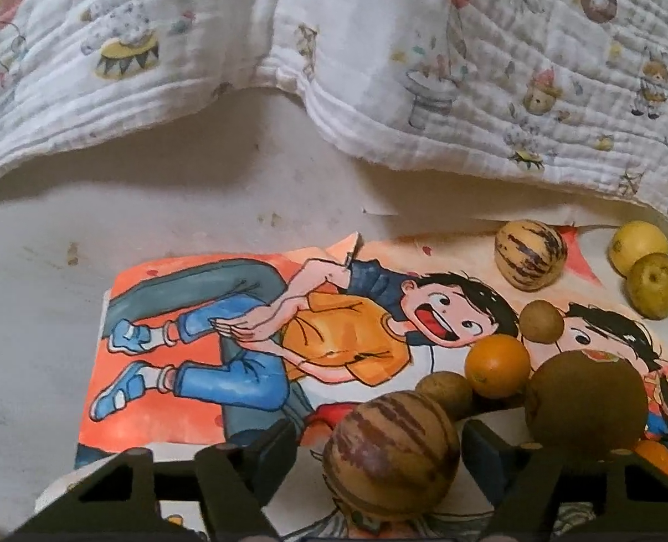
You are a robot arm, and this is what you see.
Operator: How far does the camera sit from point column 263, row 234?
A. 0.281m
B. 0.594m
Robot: A. 0.281m
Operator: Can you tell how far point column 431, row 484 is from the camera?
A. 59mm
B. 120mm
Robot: B. 120mm
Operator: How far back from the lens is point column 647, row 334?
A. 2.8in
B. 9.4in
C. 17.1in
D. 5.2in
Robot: B. 9.4in
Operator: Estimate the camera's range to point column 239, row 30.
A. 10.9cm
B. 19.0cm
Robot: B. 19.0cm
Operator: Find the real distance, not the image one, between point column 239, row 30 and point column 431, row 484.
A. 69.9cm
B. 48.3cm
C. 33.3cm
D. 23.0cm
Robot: D. 23.0cm
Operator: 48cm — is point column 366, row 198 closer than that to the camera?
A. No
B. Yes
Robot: B. Yes
